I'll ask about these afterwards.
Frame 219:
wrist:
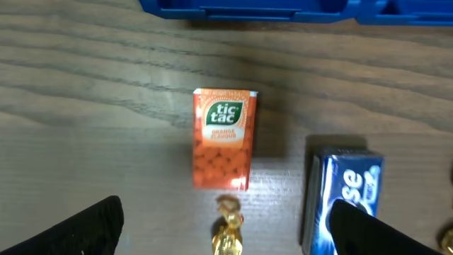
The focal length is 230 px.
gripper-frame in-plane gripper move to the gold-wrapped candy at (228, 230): right: 0.002 metres; down: 0.061 metres
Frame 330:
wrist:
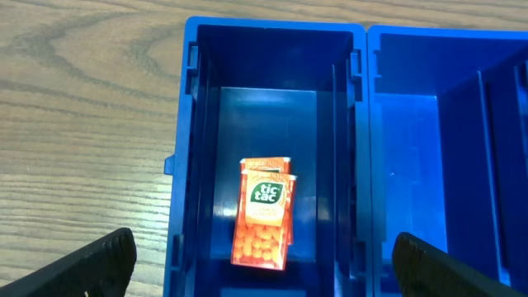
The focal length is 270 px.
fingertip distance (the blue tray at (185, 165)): 0.057 metres
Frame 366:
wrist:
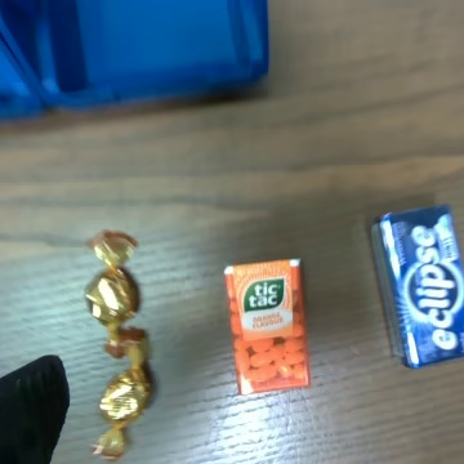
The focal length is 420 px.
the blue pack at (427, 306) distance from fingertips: 0.142 metres
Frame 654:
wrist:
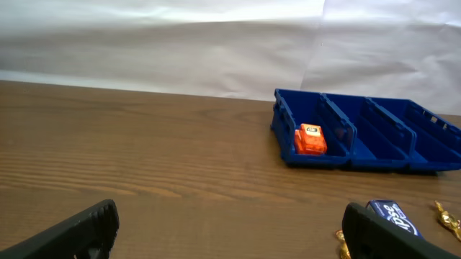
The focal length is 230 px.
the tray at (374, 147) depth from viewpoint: 0.442 metres
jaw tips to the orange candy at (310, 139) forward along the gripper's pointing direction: 0.282 metres
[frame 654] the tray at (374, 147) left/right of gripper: right
